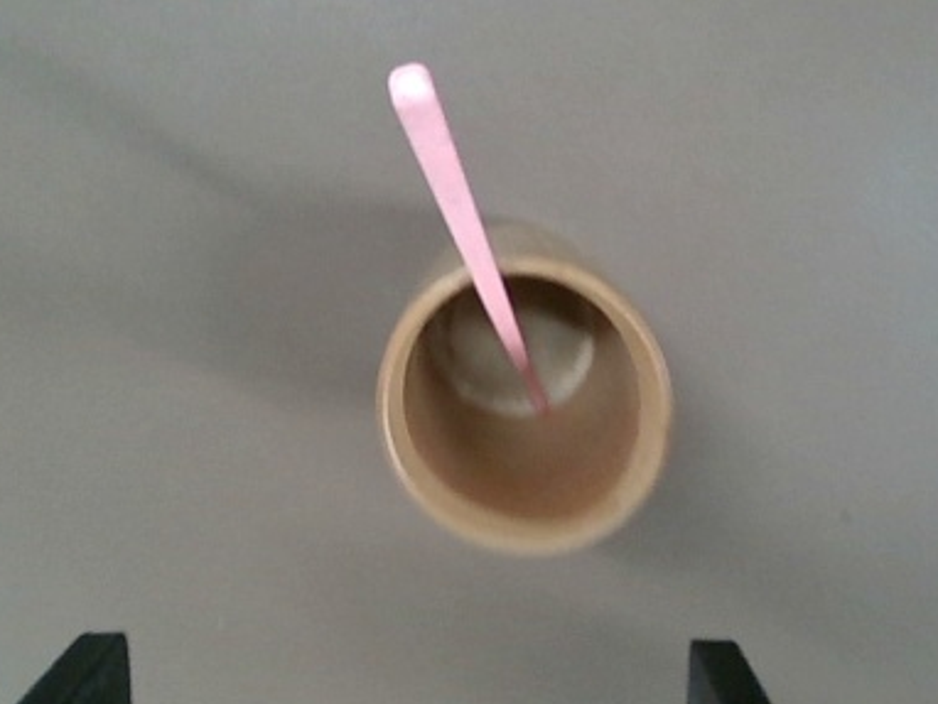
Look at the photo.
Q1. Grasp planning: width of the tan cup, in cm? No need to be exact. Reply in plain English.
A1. Roughly 9 centimetres.

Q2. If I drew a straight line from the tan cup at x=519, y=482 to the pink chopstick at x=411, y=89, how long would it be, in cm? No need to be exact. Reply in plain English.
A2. Around 17 centimetres, point to point.

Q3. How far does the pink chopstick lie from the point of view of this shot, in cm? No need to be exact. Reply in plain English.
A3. 16 centimetres, roughly.

